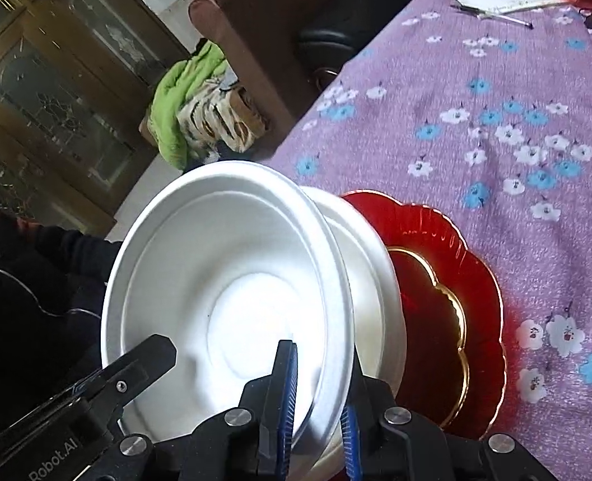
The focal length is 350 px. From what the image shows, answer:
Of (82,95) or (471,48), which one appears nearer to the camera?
(471,48)

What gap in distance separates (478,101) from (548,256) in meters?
0.171

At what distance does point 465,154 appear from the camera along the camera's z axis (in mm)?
245

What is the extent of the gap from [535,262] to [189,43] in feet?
11.409

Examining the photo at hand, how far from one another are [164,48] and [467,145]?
3.360 m

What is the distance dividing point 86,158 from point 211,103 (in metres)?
1.618

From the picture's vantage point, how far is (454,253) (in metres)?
0.165

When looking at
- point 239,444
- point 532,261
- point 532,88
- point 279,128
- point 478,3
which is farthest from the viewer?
point 279,128

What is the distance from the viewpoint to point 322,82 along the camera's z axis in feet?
4.462

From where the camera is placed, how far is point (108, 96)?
252.8 cm

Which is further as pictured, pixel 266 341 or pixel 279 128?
pixel 279 128

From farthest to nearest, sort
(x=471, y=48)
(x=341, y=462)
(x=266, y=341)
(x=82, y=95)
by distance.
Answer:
(x=82, y=95)
(x=471, y=48)
(x=266, y=341)
(x=341, y=462)

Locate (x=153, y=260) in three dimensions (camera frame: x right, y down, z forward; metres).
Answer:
(-0.071, 0.009, 0.163)

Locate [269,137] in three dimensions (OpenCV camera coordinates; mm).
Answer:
(-134, -504, 1635)

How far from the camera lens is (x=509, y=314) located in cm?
16.7

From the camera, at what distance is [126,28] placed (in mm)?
2423

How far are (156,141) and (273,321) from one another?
2.544m

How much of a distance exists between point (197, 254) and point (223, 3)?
121.7 centimetres

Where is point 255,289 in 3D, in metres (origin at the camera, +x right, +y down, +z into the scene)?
(-0.019, 0.023, 0.159)

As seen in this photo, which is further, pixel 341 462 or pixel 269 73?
pixel 269 73

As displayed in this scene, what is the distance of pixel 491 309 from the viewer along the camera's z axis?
13.8 centimetres

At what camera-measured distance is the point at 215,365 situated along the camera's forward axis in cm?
16.0

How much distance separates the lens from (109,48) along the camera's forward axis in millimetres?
2386
